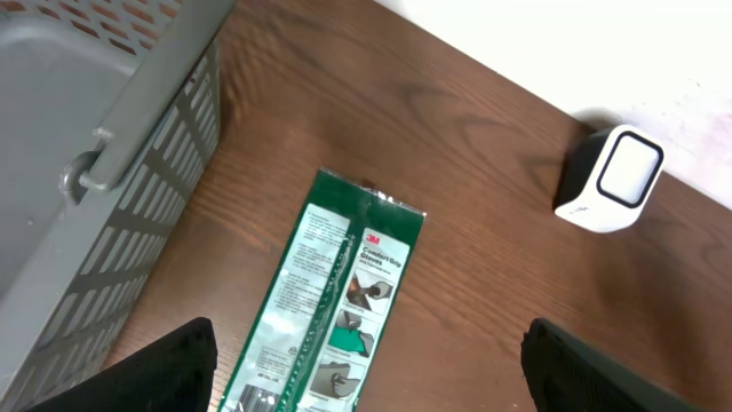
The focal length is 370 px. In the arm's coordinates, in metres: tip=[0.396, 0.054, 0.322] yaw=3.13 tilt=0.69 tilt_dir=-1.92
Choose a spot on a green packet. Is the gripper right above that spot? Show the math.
Green packet: at (316, 333)
Where the gripper would land: (285, 291)
Offset right in the picture ≈ 0.035 m
Offset up in the picture ≈ -0.044 m
Picture right, in the arm's axes = (cos(yaw), sin(yaw)) = (cos(3.13), sin(3.13)) = (-1.000, 0.012)
Picture up, in the arm's axes = (-sin(yaw), cos(yaw)) = (-0.012, -1.000)
Move = offset right * picture right + offset up * picture up = 0.035 * (-1.000, 0.012) + (-0.044) * (-0.012, -1.000) = (-0.034, 0.044) m
Goal = tip + move = (0.396, 0.054) + (-0.034, 0.044) = (0.362, 0.098) m
Length of the move = sqrt((-0.034)^2 + 0.044^2) = 0.056 m
Lined up (within 0.02 m)? 0.056 >= 0.02, so no
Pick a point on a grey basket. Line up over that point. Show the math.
Grey basket: at (110, 121)
Where the gripper would land: (285, 291)
Offset right in the picture ≈ -0.085 m
Offset up in the picture ≈ 0.071 m
Picture right, in the arm's axes = (cos(yaw), sin(yaw)) = (cos(3.13), sin(3.13)) = (-1.000, 0.012)
Picture up, in the arm's axes = (-sin(yaw), cos(yaw)) = (-0.012, -1.000)
Move = offset right * picture right + offset up * picture up = -0.085 * (-1.000, 0.012) + 0.071 * (-0.012, -1.000) = (0.084, -0.072) m
Goal = tip + move = (0.396, 0.054) + (0.084, -0.072) = (0.480, -0.018) m
Length of the move = sqrt(0.084^2 + (-0.072)^2) = 0.111 m
Already lined up (within 0.02 m)? 0.111 >= 0.02, so no
